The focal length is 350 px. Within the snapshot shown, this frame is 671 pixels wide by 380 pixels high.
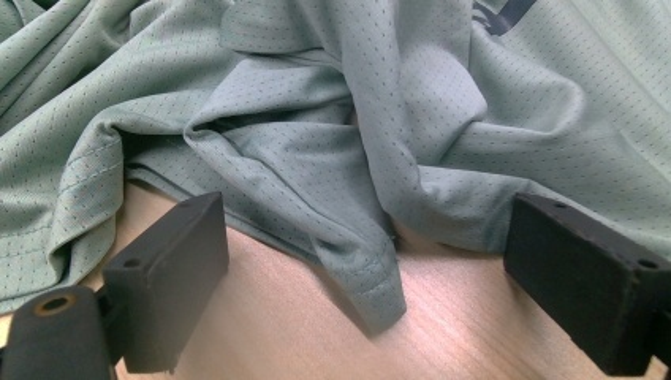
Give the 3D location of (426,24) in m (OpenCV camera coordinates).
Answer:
(0.026, -0.046, 0.096)

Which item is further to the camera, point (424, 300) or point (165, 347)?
point (424, 300)

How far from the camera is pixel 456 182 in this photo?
85mm

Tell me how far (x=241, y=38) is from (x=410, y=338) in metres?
0.10

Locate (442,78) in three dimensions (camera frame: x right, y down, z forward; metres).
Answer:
(0.029, -0.030, 0.092)

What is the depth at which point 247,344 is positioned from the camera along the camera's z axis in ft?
0.30

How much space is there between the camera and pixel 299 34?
93 millimetres

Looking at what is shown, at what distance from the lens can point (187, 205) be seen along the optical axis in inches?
3.18

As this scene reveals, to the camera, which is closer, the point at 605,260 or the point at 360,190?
the point at 605,260

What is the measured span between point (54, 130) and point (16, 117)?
20 mm

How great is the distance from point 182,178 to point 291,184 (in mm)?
36

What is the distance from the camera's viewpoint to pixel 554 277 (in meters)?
0.07

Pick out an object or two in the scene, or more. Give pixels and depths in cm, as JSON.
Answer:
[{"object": "shirt", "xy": [317, 119], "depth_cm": 9.4}]

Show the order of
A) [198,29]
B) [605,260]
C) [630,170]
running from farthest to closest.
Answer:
[198,29] → [630,170] → [605,260]

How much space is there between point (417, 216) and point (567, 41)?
0.269ft

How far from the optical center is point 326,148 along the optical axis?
0.09m

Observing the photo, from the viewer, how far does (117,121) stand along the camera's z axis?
0.331 ft

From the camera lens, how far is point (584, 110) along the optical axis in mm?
88
